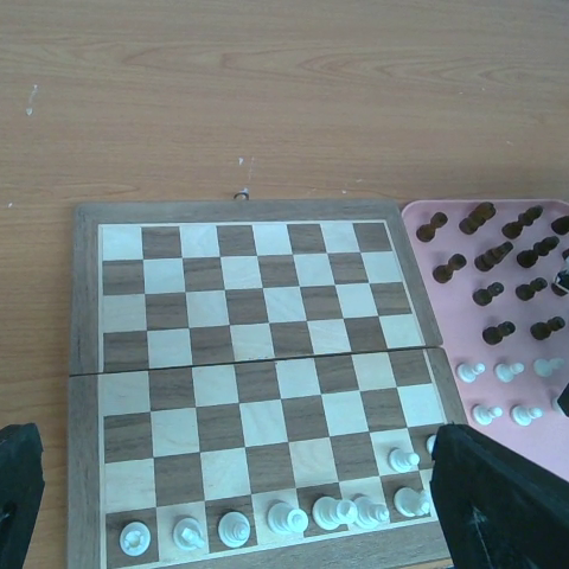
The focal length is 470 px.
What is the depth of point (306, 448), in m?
0.319
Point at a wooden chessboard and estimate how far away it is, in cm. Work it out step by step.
Position in the image: (251, 368)
Endpoints: (70, 384), (452, 384)
Size in pixels = 452 - 70 = 382 px
Actual size: about 28.4 cm
Distance from the camera = focal length * actual size / size in pixels = 470 * 28.4 / 382 = 34.9 cm
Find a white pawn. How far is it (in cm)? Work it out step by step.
Position in the image: (522, 414)
Endpoints: (511, 416), (542, 416)
Size in pixels = 542 - 511 = 31 px
Actual size: about 2.5 cm
Distance from the camera = focal length * actual size / size in pixels = 470 * 2.5 / 31 = 37.9 cm
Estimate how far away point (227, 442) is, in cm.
31.2
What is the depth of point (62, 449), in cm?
31.6
